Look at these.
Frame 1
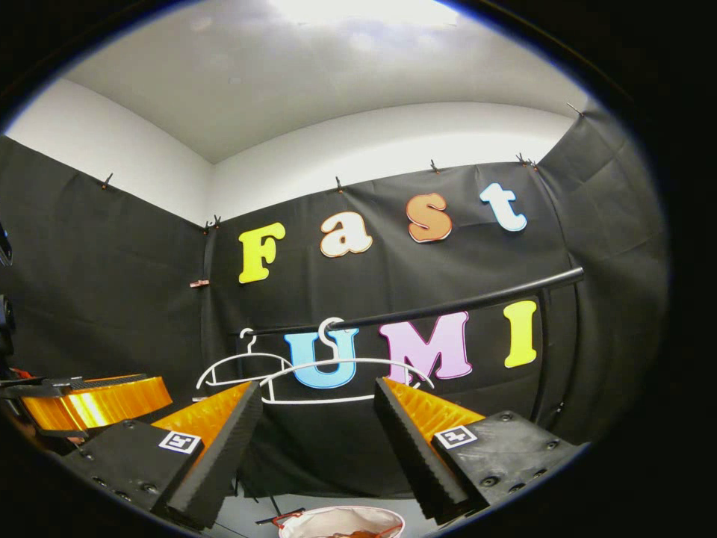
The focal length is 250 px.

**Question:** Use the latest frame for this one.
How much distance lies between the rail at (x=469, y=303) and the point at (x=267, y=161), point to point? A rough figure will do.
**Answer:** About 2087 mm

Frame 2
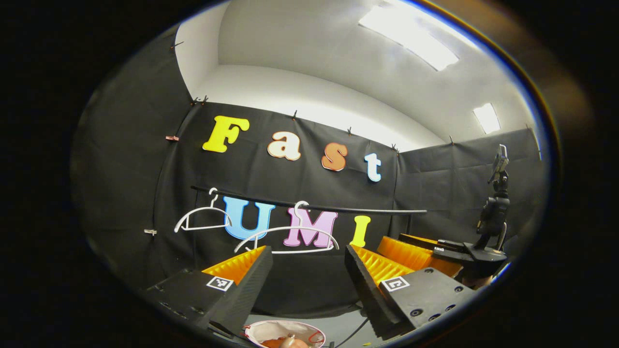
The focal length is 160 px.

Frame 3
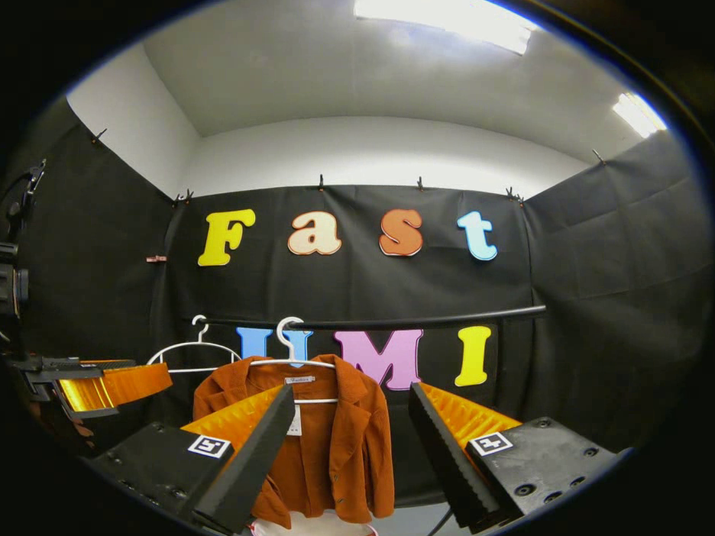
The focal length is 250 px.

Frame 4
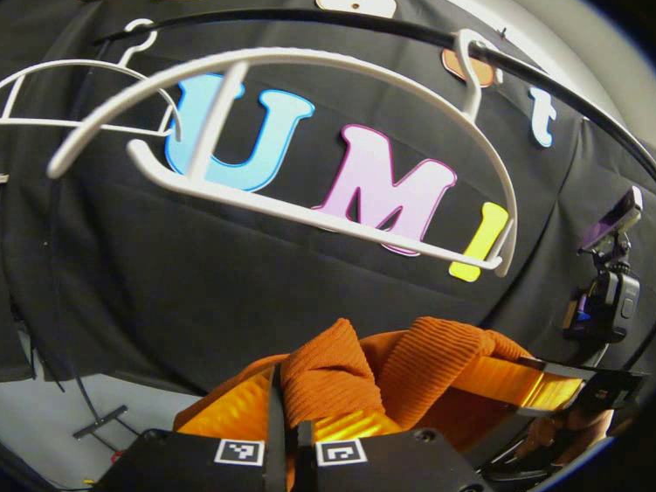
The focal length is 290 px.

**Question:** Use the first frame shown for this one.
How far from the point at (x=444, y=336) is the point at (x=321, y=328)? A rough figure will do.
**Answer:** About 583 mm

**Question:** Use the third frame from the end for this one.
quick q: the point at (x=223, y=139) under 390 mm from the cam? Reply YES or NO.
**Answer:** NO

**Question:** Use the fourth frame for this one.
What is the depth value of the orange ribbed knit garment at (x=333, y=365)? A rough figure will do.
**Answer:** About 113 mm

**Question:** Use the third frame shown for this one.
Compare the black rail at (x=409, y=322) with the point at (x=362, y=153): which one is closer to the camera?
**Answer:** The black rail at (x=409, y=322)

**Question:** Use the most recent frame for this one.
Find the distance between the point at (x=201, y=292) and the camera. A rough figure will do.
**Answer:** About 603 mm

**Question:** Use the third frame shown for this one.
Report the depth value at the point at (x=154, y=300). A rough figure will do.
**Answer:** About 849 mm

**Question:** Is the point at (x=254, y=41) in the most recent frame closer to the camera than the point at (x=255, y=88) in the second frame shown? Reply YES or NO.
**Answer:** YES

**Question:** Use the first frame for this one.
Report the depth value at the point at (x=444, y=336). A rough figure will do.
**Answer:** About 832 mm

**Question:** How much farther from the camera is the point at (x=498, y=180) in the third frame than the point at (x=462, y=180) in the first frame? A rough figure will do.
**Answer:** 661 mm

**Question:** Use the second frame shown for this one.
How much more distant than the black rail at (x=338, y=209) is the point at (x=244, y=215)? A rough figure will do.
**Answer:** About 410 mm

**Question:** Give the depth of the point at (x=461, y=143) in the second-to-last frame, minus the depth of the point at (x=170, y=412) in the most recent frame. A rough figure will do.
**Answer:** 1135 mm

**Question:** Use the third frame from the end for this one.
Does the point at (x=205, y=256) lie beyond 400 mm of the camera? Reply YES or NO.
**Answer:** YES

